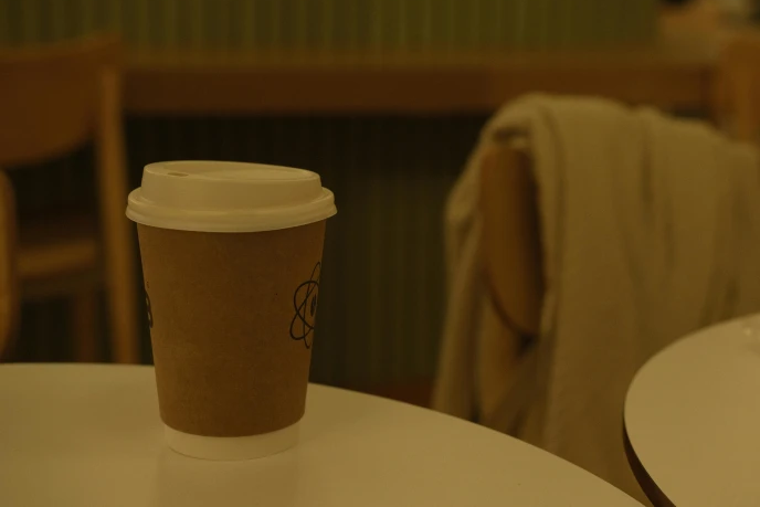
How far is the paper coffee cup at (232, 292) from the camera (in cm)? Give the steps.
Opposite edges: (227, 160), (227, 461)
Real size ~ 14.8 cm
Size in the image = 461 - 160 = 301 px
Focal length ~ 1060 px
Distance from the camera = focal length * real size / size in the image = 1060 * 14.8 / 301 = 52.1 cm
